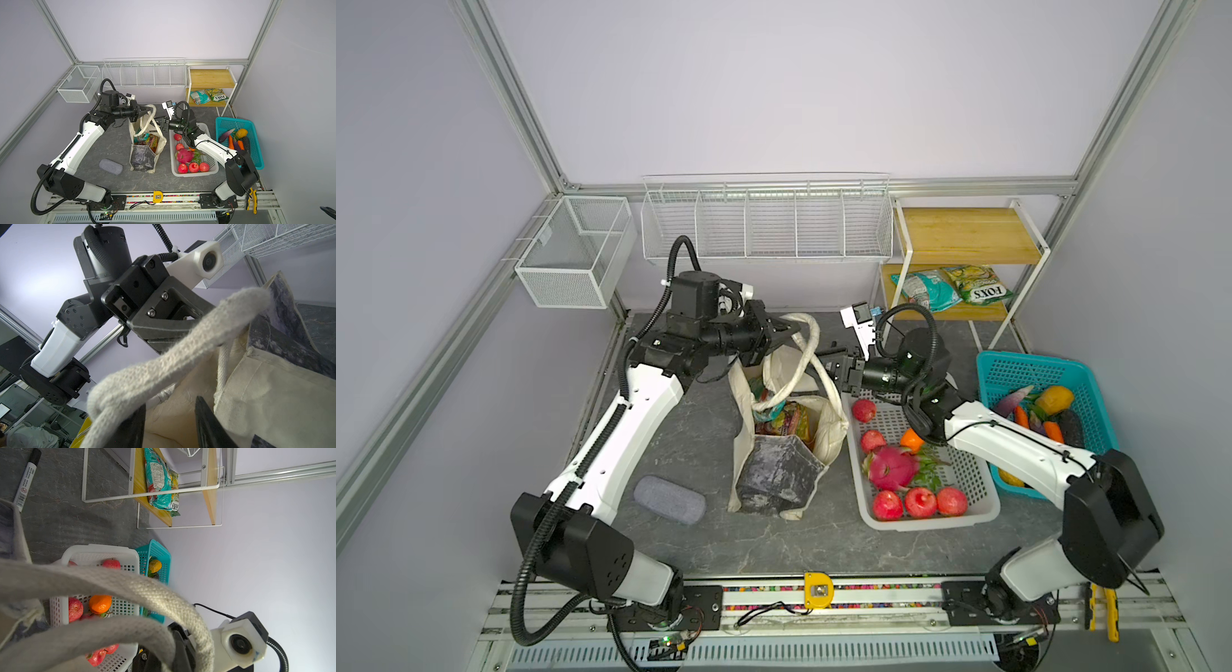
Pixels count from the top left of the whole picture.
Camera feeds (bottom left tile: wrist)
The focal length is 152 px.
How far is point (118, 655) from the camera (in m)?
0.502
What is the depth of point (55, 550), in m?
0.360
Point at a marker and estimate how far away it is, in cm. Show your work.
Location: (26, 478)
Endpoints: (17, 506), (37, 448)
Size in pixels = √((37 - 17)² + (506 - 448)²) = 61 px
True size ≈ 12.3 cm
Depth = focal length · true size / size in pixels = 152 · 12.3 / 61 = 30.6 cm
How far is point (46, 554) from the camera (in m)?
0.343
